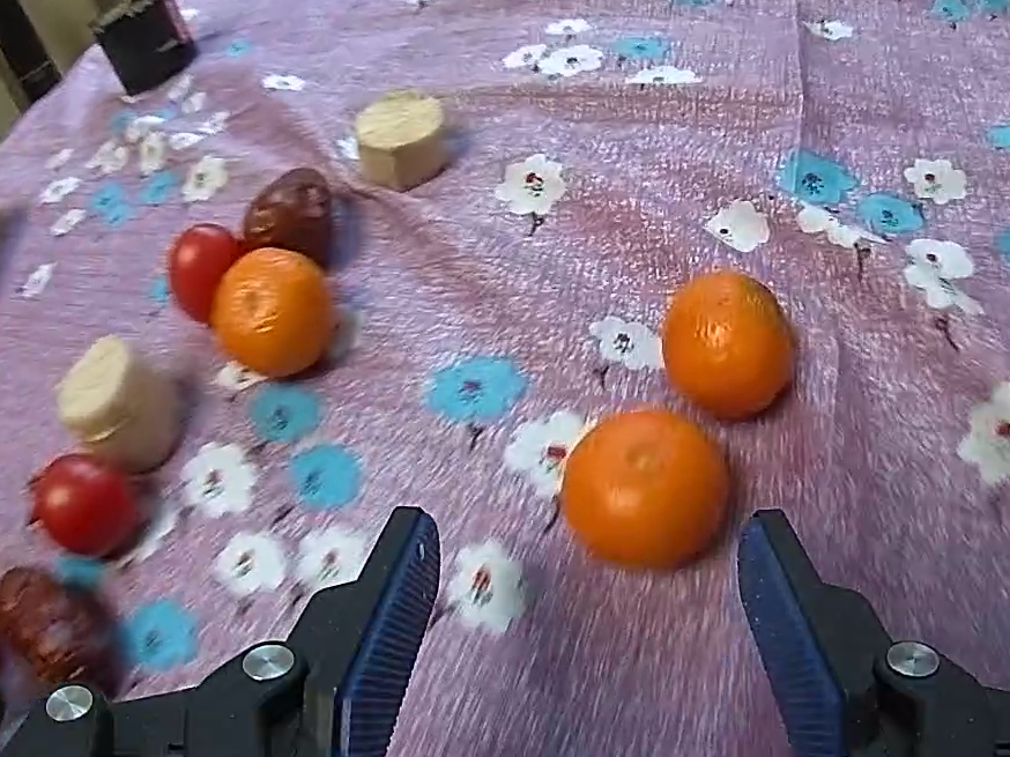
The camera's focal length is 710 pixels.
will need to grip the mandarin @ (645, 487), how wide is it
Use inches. Approximately 1.4 in.
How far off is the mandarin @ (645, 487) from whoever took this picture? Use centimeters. Approximately 13.5 cm.
